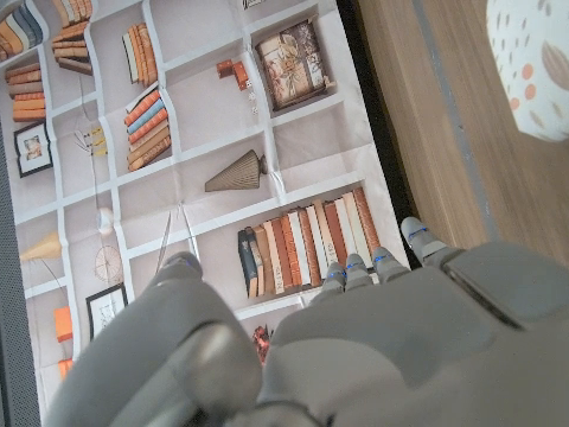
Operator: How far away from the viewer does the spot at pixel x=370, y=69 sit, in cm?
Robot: 54.4 cm.
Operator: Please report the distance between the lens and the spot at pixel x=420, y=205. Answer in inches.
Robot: 16.7 in.
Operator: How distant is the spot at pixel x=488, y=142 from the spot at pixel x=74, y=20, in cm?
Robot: 90.6 cm.
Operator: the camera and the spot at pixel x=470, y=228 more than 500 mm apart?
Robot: No.
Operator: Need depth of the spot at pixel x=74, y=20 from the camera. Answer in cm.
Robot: 70.1 cm.
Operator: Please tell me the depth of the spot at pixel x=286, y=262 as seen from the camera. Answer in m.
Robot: 0.483 m.
